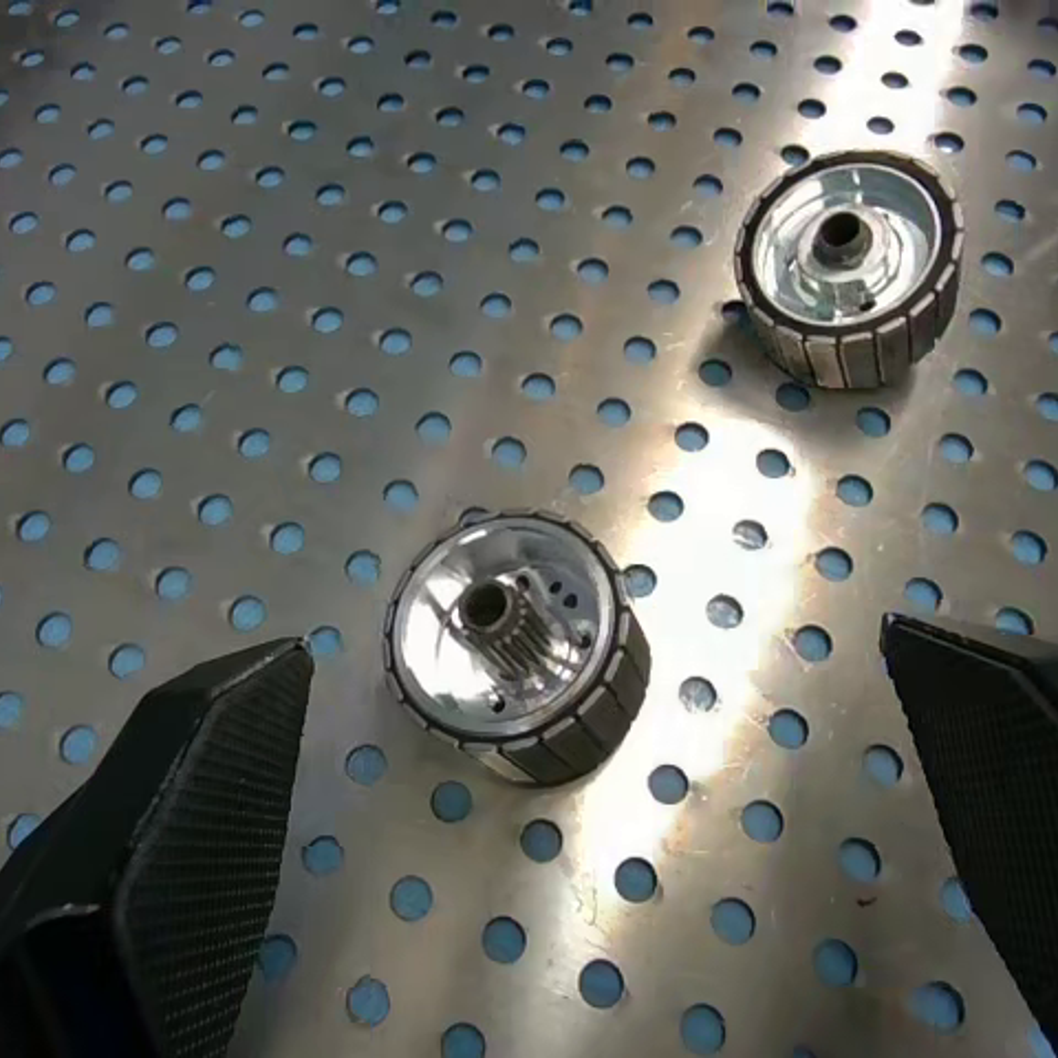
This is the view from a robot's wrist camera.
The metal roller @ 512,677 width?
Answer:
4.7 cm
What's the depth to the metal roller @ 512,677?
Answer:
14.4 cm
